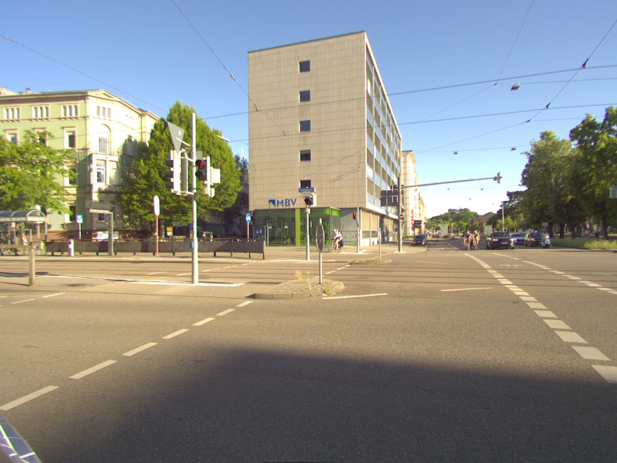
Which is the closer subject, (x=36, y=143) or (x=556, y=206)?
(x=36, y=143)

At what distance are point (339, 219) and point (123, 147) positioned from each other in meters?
26.1

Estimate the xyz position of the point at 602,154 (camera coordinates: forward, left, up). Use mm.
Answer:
(49048, -36875, 9461)

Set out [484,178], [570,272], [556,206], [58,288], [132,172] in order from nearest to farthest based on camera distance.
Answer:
[58,288] < [570,272] < [484,178] < [132,172] < [556,206]

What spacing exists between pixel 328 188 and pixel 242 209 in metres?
38.4

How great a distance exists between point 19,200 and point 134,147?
13800 mm

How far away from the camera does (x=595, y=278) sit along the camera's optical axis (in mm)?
10952

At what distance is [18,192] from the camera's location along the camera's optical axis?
33.5 meters

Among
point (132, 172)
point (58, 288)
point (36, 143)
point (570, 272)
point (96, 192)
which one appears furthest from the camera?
point (132, 172)

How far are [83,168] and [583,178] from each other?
61.3 metres

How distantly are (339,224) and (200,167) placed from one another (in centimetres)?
3337

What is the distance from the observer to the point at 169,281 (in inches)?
434

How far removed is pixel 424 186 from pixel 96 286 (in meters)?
27.8

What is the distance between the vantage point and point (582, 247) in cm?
3397

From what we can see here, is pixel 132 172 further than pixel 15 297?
Yes

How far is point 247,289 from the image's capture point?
8.94m

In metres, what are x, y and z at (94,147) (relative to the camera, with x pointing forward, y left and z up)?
(41.05, 23.13, 8.81)

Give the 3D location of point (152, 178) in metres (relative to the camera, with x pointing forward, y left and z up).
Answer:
(36.61, 14.96, 4.98)

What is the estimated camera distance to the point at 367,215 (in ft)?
158

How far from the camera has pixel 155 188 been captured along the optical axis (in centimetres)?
3885

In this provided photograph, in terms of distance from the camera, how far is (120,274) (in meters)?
14.5

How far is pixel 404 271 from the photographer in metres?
14.2

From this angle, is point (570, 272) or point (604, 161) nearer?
point (570, 272)
